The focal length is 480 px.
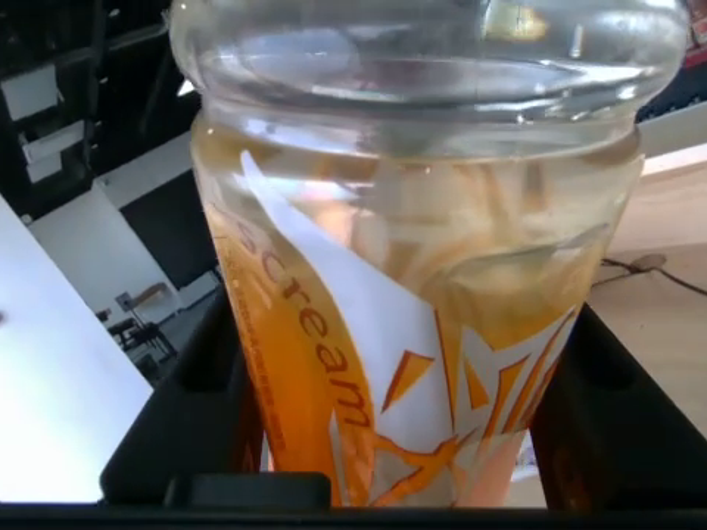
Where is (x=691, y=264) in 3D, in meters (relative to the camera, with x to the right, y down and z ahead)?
(0.430, -0.001, 0.605)

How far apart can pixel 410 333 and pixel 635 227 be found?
0.72 m

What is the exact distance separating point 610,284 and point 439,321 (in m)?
0.70

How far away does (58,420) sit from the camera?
267.7 cm

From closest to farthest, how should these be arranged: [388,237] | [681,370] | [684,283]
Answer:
1. [388,237]
2. [681,370]
3. [684,283]

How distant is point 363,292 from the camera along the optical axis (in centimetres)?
6.6

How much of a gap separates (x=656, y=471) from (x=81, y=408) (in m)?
3.19

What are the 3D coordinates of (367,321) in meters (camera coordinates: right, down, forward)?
(0.002, 0.008, 0.068)

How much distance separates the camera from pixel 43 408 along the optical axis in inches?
104.50

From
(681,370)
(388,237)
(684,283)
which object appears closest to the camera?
(388,237)

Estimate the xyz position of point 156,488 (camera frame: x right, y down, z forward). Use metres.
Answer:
(-0.026, 0.030, 0.064)

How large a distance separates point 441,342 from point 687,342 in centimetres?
55.2

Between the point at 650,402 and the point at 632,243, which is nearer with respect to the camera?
the point at 650,402

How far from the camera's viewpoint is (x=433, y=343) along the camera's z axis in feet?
0.23

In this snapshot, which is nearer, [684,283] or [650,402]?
[650,402]

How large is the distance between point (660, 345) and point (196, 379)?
1.876 feet

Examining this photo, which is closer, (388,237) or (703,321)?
(388,237)

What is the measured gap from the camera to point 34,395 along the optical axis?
104.21 inches

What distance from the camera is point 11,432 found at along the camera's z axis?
256.0cm

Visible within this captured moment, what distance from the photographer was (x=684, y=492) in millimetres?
62

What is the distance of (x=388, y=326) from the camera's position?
0.07m

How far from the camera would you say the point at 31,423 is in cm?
261.5
